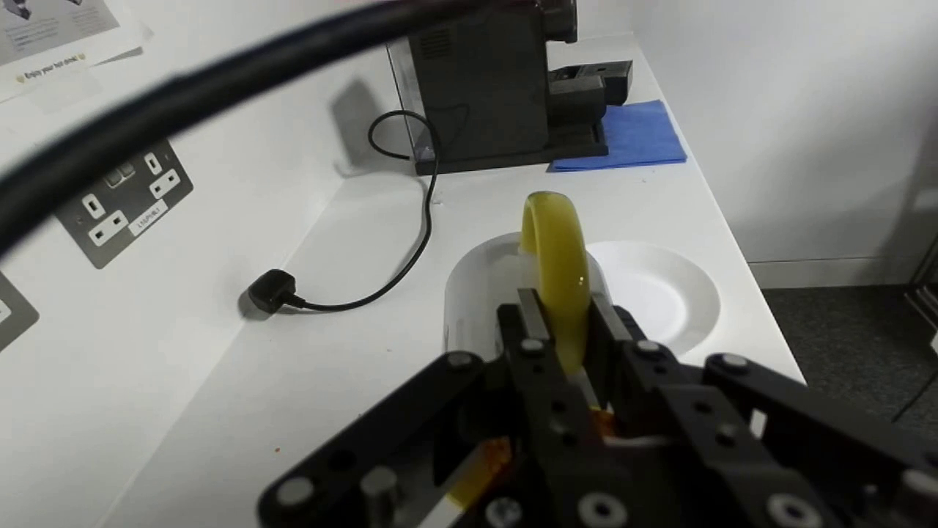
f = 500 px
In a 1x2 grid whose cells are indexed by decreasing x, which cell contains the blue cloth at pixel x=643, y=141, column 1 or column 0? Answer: column 0
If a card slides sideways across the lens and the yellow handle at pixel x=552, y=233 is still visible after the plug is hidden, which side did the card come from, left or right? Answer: left
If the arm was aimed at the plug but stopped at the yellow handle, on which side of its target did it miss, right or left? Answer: right
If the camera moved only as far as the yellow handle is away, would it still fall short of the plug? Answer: yes
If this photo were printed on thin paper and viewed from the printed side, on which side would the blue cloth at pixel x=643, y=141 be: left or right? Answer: right
